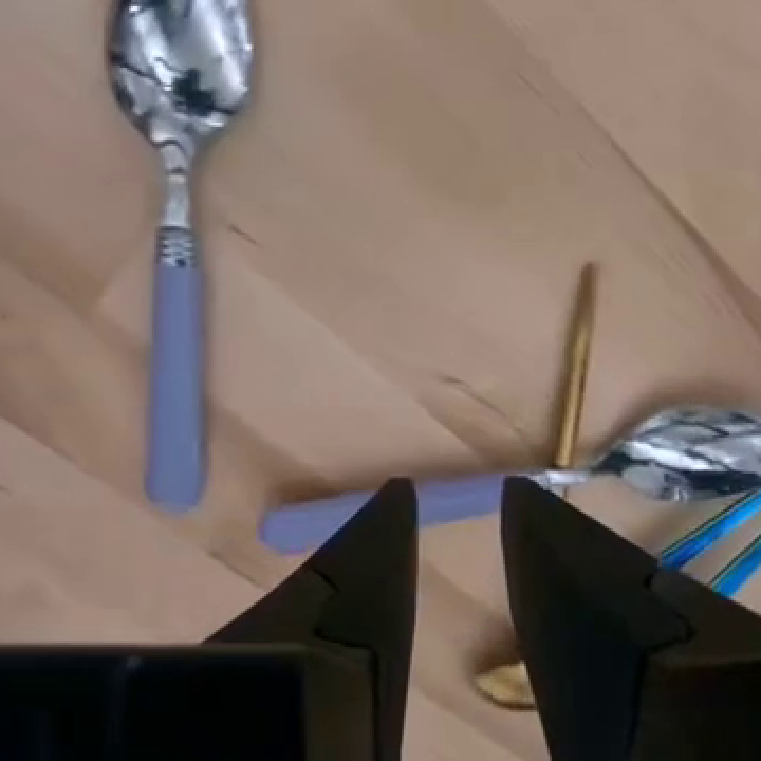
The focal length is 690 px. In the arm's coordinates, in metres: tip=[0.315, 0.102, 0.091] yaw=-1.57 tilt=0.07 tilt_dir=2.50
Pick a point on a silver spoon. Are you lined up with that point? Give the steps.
Silver spoon: at (707, 453)
Spot straight below the gripper: (452, 307)
Error right in the picture ≈ 0.082 m
Error up in the picture ≈ -0.046 m
Picture right, in the arm's axes = (cos(yaw), sin(yaw)) = (cos(-1.57), sin(-1.57)) = (0.001, -1.000)
Picture up, in the arm's axes = (-sin(yaw), cos(yaw)) = (1.000, 0.001)
Move = error right × picture right + error up × picture up = 0.082 × (0.001, -1.000) + (-0.046) × (1.000, 0.001) = (-0.046, -0.082) m
Goal = tip + move = (0.315, 0.102) + (-0.046, -0.082) = (0.269, 0.020) m
Length of the move = √((-0.046)² + (-0.082)²) = 0.094 m
Lined up (within 0.02 m)? 0.094 ≥ 0.02, so no
